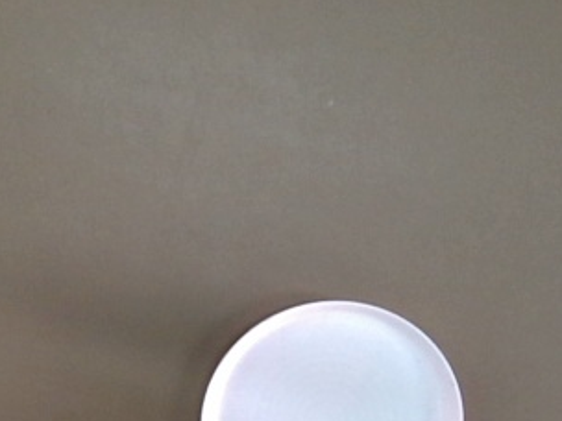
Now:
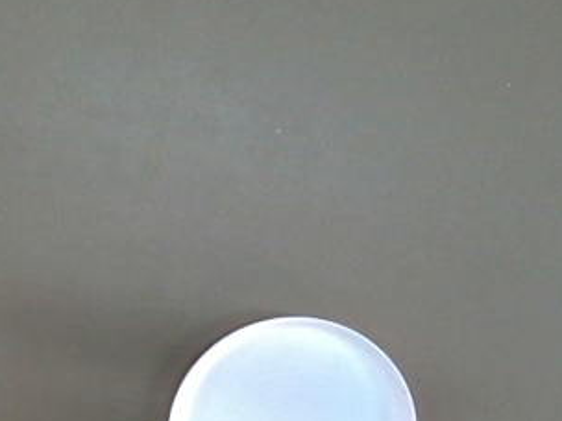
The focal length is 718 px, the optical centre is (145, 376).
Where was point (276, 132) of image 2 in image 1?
[328, 104]
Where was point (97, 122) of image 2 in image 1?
[139, 90]
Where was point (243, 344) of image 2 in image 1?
[283, 327]
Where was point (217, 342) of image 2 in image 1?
[256, 325]
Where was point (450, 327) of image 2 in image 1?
[502, 317]
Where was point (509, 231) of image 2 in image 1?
out of view
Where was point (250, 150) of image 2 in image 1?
[300, 123]
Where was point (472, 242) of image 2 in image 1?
[531, 228]
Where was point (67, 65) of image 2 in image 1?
[110, 28]
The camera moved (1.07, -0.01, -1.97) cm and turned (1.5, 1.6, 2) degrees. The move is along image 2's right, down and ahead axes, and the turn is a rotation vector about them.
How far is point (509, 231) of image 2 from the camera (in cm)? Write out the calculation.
In image 1: out of view, so can't triangulate
Depth ≈ 51.3 cm
